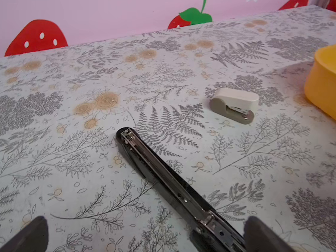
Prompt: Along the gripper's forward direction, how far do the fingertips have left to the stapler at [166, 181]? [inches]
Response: 3.9 inches

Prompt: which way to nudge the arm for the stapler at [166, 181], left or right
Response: Right

